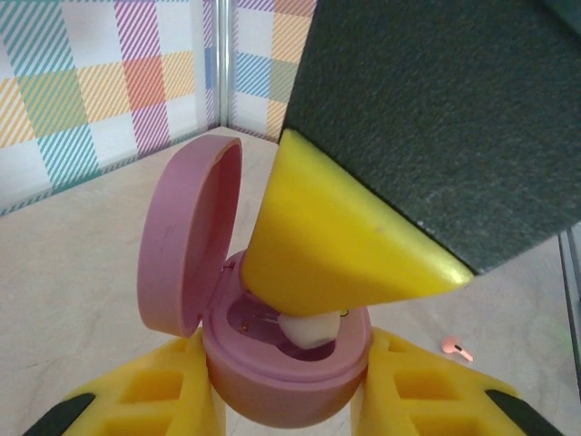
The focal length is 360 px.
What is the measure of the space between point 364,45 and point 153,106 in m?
0.75

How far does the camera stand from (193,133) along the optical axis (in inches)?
32.86

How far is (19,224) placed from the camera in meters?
0.48

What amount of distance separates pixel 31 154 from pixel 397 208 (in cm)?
63.2

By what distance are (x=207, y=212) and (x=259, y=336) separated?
4.0 cm

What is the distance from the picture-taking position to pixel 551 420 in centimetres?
32.0

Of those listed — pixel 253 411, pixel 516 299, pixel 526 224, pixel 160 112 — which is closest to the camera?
pixel 526 224

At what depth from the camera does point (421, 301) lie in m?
0.43

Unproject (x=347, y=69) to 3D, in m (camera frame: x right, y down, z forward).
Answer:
(0.007, -0.018, 0.042)

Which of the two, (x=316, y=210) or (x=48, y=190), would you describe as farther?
(x=48, y=190)

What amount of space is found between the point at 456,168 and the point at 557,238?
0.68 meters

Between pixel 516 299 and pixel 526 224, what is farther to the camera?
pixel 516 299

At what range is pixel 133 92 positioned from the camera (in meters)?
0.65

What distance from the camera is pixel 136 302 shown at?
15.30 inches

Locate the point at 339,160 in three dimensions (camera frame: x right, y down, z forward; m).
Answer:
(0.007, -0.008, 0.046)

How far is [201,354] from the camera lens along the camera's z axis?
0.07 metres

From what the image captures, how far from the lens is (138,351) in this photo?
34.0 centimetres

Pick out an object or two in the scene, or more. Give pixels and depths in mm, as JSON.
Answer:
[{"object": "lilac-pink charging case", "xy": [281, 395], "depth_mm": 65}]
